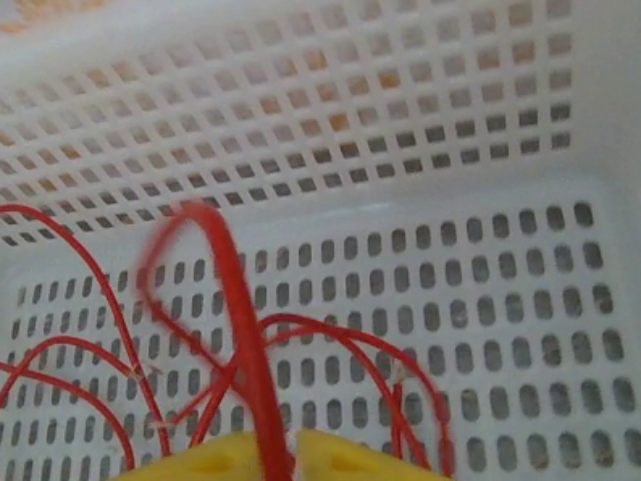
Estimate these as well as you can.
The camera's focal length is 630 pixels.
Operator: Say the depth of pixel [546, 254]. In millimeters, please.
Robot: 228
Operator: Need the camera-distance difference: pixel [603, 242] minus pixel [462, 26]. In millimeters, please.
Robot: 32
Operator: Between pixel [284, 405] and pixel [462, 26], how far is it, in millimeters?
Robot: 146
Operator: please estimate depth for pixel [451, 313]
In millimeters, please.
Robot: 232
Operator: If I'm looking through this camera, how far away is pixel [284, 405], in millimeters?
Robot: 237
Operator: What depth would a depth sensor at the camera report for pixel [194, 168], in millimeters?
Robot: 250
